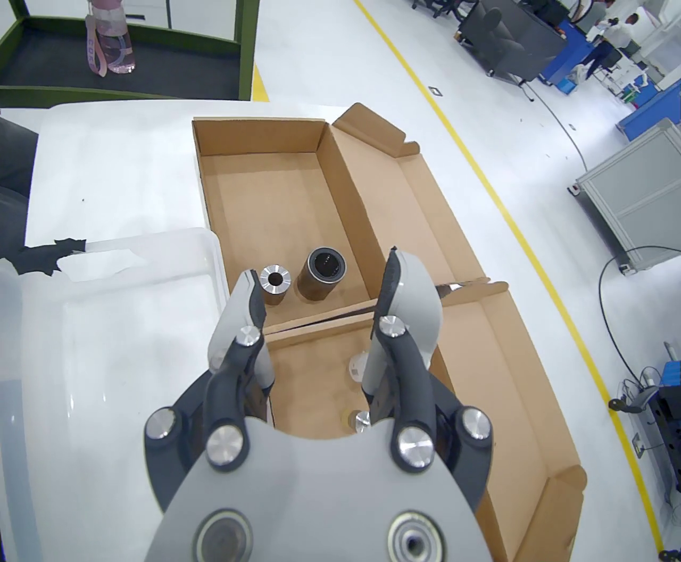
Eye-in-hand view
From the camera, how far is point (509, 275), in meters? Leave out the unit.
1.428
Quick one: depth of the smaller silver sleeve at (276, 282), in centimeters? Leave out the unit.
32.5
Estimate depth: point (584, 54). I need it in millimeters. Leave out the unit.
2546
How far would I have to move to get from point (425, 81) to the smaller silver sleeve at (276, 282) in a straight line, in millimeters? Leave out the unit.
2537
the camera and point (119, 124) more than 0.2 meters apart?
Yes
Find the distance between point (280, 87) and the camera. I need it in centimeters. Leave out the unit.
149.5
